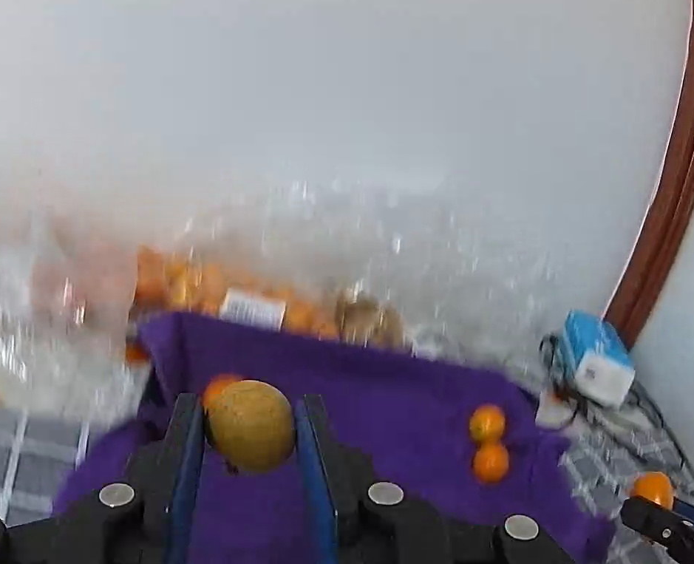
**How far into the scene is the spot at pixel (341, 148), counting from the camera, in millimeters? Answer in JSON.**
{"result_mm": 478}

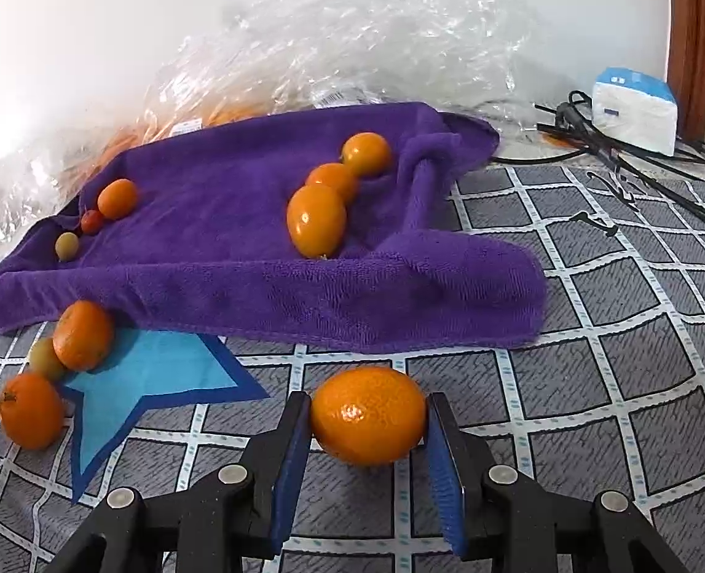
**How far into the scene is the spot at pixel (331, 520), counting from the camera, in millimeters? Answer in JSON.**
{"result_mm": 107}

